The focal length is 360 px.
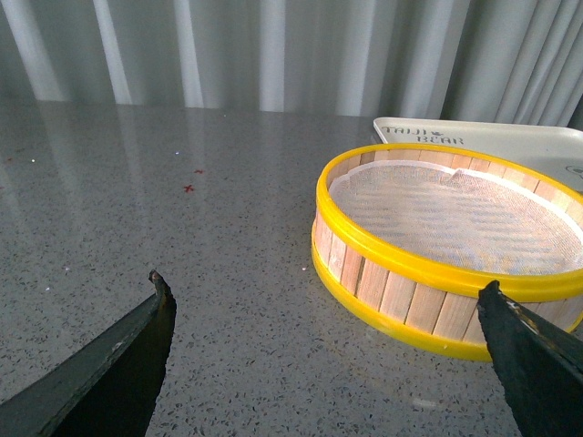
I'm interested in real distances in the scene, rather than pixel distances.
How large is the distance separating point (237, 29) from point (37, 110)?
406 millimetres

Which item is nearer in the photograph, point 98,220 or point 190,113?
point 98,220

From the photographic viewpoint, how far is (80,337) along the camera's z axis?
23.3 cm

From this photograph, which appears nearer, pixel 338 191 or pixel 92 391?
pixel 92 391

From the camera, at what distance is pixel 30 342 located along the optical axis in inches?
8.98

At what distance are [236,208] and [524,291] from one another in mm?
267

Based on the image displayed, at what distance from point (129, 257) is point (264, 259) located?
0.373ft

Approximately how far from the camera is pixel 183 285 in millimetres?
278

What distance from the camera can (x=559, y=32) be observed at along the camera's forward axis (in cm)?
60.4

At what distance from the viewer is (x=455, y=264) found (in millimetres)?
271

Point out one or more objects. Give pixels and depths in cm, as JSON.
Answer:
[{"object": "steamer", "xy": [452, 241], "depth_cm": 29.7}]

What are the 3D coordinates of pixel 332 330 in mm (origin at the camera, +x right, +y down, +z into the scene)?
(28, 73, 247)

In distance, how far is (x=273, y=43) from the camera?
640 mm

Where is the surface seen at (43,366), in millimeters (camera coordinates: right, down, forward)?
(-147, 85, 215)

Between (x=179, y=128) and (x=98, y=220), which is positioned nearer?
(x=98, y=220)

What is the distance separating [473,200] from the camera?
0.356 m

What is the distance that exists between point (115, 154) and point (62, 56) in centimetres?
32.8

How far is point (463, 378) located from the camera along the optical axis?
22.0 centimetres
